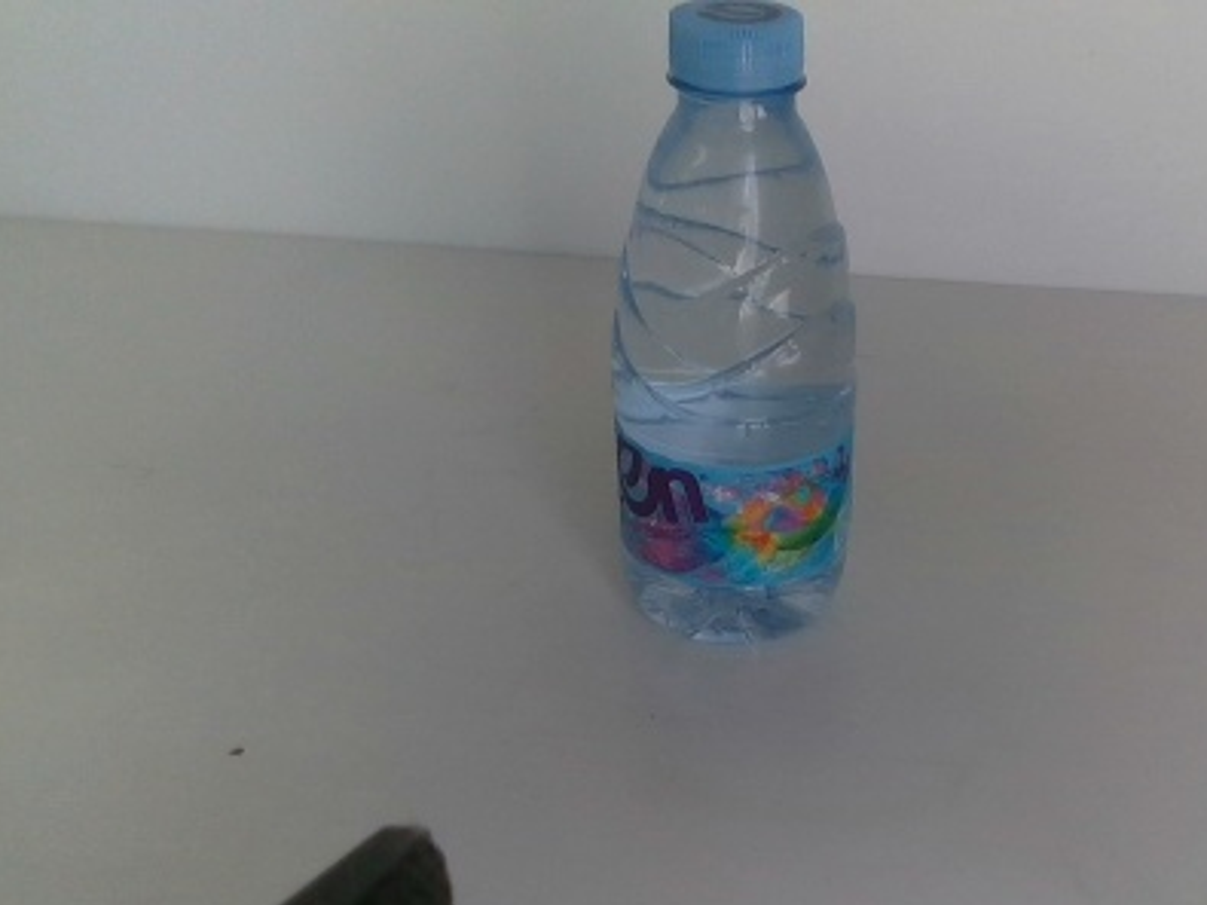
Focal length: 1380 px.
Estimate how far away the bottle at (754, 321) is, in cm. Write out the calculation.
Real span ≈ 6.2 cm
Edges: (615, 321), (854, 321)
Apparent span = 854 − 615 = 239 px
Distance = focal length × real span / apparent span = 1380 × 6.2 / 239 = 35.8 cm
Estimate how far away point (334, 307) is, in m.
0.591
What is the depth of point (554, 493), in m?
0.461
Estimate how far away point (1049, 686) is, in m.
0.381
